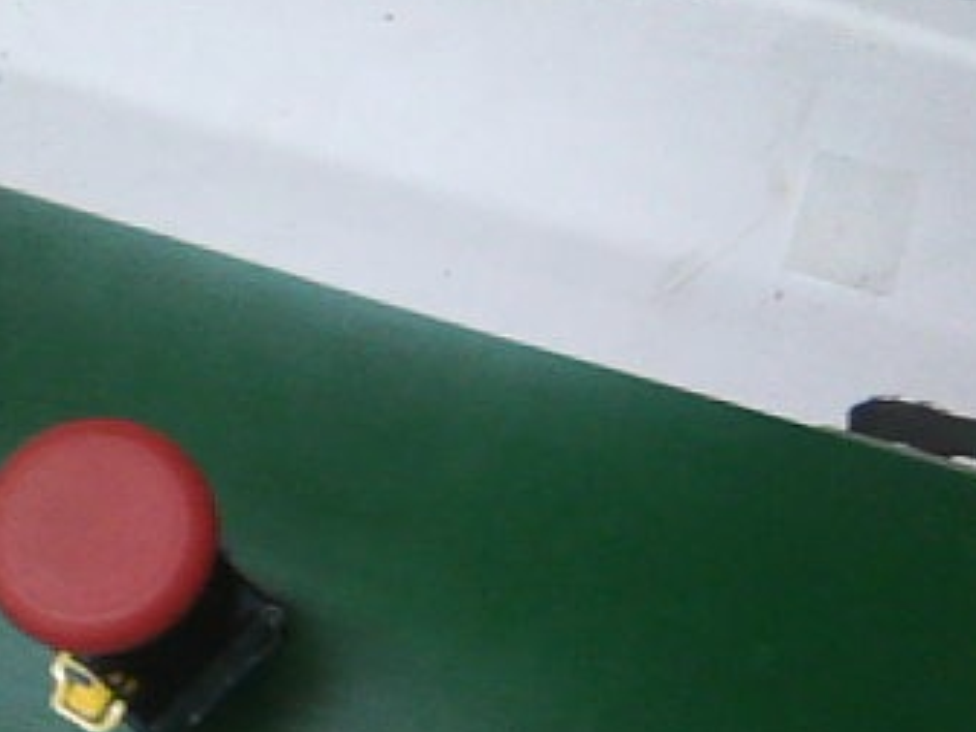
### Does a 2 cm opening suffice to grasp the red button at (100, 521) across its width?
No

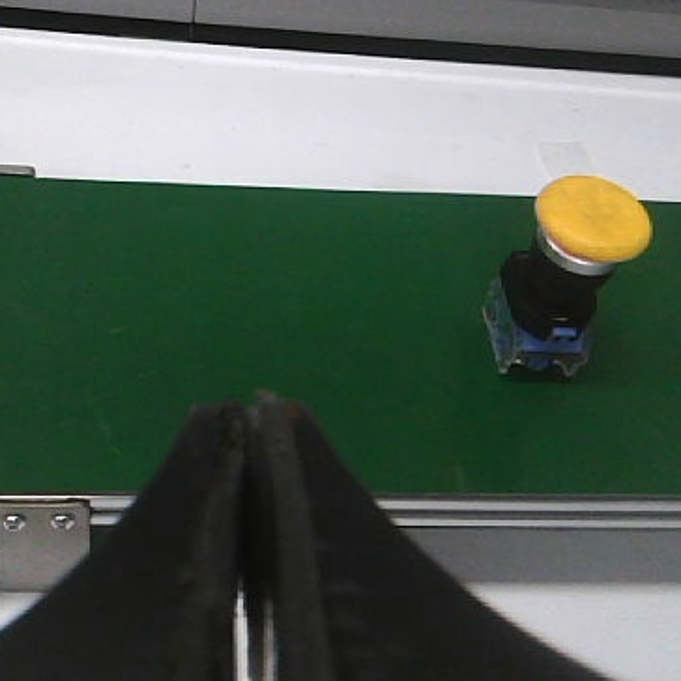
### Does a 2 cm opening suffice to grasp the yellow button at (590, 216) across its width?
No

